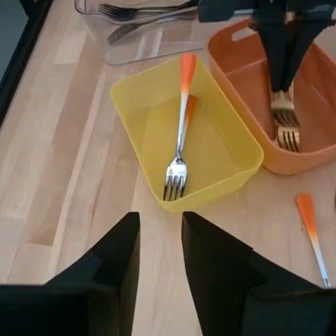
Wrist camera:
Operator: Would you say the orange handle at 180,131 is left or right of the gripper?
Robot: right
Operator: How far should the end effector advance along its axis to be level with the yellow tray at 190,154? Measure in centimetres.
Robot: 29.5 cm
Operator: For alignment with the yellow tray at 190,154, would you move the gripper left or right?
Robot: right
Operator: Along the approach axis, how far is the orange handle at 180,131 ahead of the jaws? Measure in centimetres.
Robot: 27.8 cm
